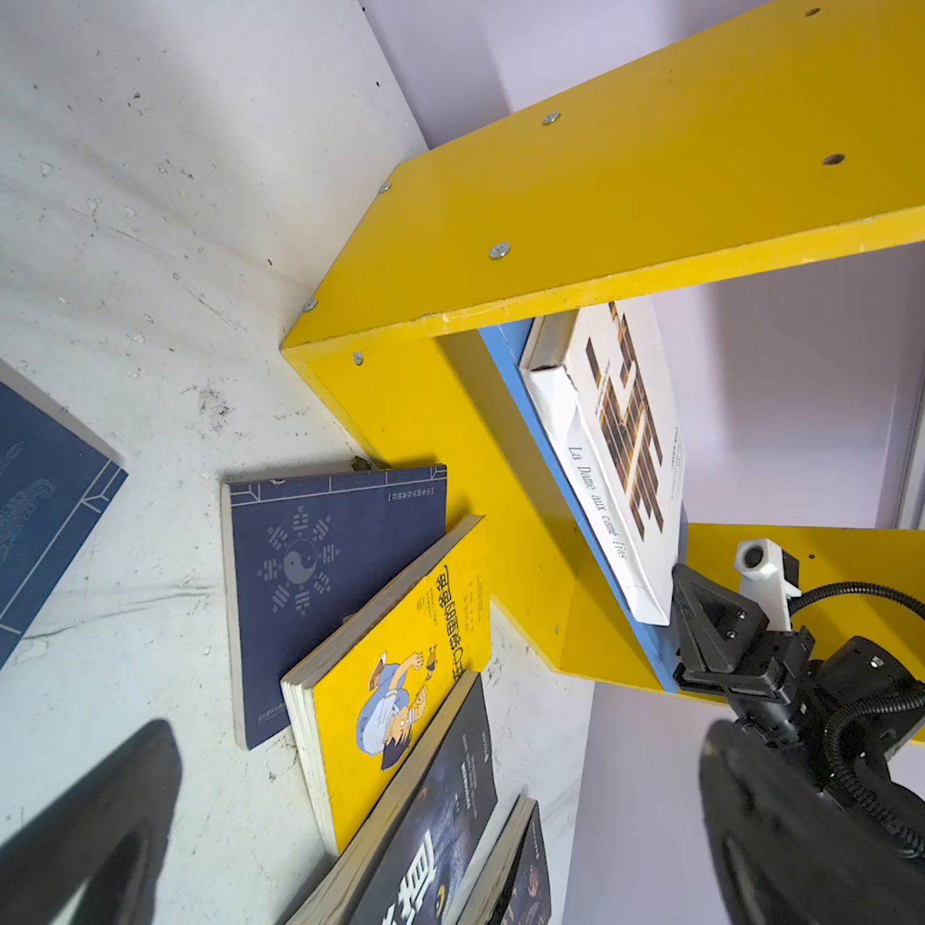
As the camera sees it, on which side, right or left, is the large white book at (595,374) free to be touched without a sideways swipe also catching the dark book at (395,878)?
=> Right.
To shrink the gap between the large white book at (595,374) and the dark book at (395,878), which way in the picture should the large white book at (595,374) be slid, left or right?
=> Left.
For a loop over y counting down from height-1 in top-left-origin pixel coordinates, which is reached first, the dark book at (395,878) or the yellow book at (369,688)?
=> The dark book.
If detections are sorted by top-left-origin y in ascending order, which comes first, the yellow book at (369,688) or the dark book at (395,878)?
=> The yellow book.
